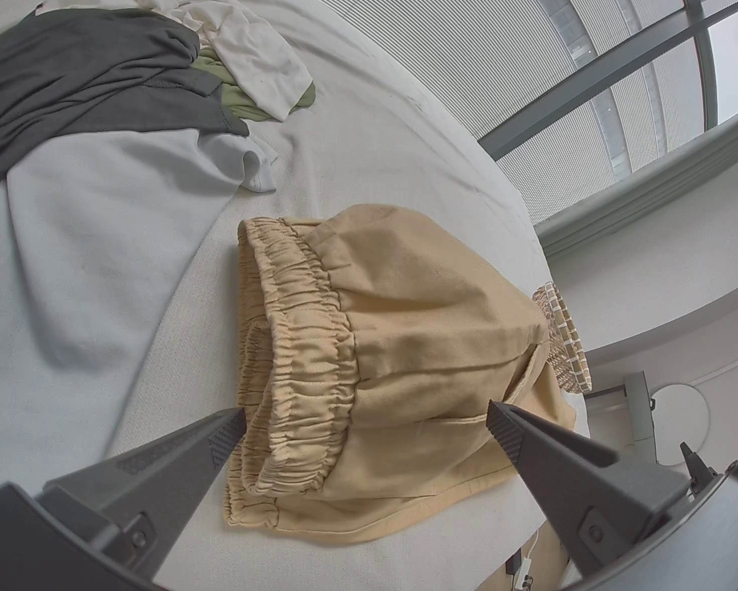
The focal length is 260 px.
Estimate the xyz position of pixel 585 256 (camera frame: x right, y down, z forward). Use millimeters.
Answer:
(1656, -275, 1623)

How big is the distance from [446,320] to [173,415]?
0.150m

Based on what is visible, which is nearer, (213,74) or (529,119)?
(213,74)

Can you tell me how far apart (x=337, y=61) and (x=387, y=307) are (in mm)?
549

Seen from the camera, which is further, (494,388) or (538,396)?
(538,396)

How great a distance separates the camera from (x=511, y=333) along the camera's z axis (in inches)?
4.56

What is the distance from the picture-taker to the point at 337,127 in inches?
12.37

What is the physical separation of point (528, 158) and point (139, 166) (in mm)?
1675

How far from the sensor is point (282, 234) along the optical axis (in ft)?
0.475

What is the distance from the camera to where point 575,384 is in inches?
17.32

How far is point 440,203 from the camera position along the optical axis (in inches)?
17.13

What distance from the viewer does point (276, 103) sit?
0.792 feet

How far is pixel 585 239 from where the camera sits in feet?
5.124

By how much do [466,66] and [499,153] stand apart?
1.601 ft

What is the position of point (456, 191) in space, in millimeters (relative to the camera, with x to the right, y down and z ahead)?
(188, -220, 516)

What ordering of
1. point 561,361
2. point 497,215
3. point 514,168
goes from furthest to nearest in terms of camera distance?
point 514,168, point 497,215, point 561,361

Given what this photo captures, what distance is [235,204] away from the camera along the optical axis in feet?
0.606

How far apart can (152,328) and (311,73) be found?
0.424 meters

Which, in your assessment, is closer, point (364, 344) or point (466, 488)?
point (364, 344)

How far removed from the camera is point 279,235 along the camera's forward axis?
0.143 meters

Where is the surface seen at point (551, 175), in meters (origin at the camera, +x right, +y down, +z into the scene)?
(1.114, -0.709, 1.285)

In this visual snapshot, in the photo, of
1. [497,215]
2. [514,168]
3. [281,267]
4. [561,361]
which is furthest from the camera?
[514,168]

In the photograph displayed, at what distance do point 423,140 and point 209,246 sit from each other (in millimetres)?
517
